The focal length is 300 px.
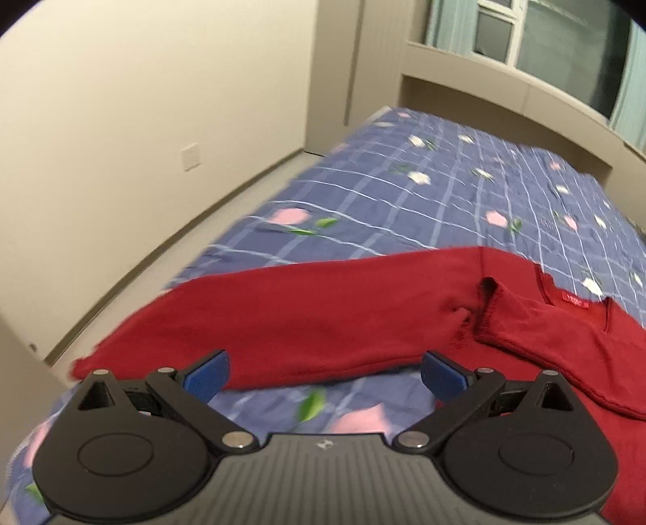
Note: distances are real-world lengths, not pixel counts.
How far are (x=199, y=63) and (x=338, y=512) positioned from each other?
1.25 meters

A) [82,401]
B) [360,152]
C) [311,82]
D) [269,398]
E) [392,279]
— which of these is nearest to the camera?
[82,401]

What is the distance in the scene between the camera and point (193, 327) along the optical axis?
0.24 meters

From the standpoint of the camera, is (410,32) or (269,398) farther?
(410,32)

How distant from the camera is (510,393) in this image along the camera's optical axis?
82 millimetres

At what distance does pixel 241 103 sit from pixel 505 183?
1.13 meters

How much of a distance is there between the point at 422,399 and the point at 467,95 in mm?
1763

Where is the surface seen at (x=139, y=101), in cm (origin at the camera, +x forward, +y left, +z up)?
(69.9, 59.6, 57.2)

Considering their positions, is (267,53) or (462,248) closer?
(462,248)

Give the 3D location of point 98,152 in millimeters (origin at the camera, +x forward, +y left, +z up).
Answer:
(648, 680, 382)

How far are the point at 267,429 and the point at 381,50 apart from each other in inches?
69.61

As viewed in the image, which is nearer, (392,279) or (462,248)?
(392,279)

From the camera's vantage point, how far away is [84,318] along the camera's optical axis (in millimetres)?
774

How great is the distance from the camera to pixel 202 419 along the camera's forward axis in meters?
0.07

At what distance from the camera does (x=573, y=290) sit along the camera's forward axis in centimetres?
35.4

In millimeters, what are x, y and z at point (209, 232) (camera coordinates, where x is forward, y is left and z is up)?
(1169, 477, 198)

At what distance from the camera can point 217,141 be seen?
1127mm

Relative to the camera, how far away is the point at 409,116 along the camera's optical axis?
0.92 m

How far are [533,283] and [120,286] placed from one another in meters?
1.18

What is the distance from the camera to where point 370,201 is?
0.44 metres

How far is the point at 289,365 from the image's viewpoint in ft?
0.76

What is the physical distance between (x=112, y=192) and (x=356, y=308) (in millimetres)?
920

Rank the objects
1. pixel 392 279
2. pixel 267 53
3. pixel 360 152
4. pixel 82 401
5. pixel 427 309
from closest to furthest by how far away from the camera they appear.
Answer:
pixel 82 401, pixel 427 309, pixel 392 279, pixel 360 152, pixel 267 53
